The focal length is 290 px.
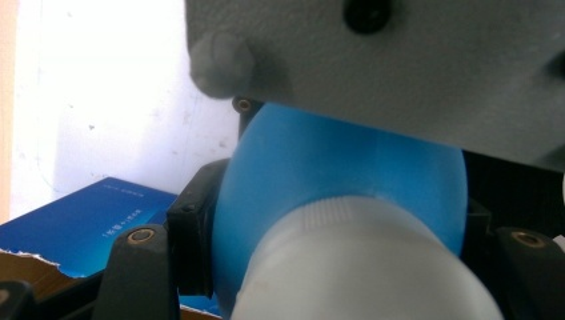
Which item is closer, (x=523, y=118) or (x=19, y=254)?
(x=523, y=118)

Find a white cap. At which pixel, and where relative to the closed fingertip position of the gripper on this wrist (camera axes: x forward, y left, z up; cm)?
(360, 266), offset (-6.1, -0.5, -1.2)

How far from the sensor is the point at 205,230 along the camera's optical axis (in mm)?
92

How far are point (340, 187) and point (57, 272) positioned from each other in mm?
352

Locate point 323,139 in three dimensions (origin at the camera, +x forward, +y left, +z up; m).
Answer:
(0.079, -0.011, 0.006)

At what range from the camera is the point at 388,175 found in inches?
3.07

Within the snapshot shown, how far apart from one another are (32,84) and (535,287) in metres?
0.447

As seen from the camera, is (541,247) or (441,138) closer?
(441,138)

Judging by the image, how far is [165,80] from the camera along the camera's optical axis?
0.320 metres

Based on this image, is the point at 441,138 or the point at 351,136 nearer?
the point at 441,138

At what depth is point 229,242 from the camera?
0.088 m

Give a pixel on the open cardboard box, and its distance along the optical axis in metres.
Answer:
(87,220), 0.257 metres

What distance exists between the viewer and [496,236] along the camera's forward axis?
0.083 m

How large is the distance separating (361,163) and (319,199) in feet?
0.049

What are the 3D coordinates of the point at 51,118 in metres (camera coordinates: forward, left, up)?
(0.337, 0.272, 0.050)

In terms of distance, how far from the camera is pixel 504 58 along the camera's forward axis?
0.152ft

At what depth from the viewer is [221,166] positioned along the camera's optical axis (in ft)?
0.402

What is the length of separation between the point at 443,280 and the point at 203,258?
0.067m

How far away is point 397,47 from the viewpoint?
0.047m
